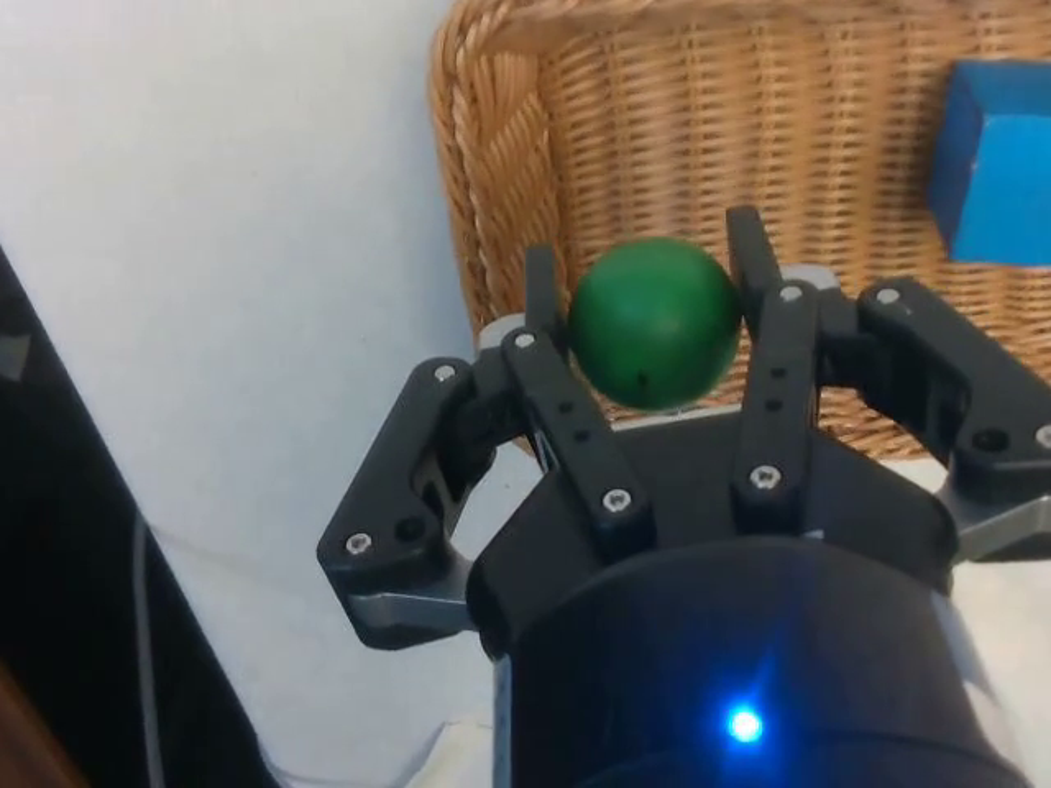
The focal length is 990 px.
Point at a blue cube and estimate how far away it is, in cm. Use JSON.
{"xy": [995, 163], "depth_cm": 30.5}
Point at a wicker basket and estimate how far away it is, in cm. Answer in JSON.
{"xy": [491, 199], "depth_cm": 33.9}
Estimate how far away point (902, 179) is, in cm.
36.5
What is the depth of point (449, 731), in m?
0.647
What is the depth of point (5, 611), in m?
0.849
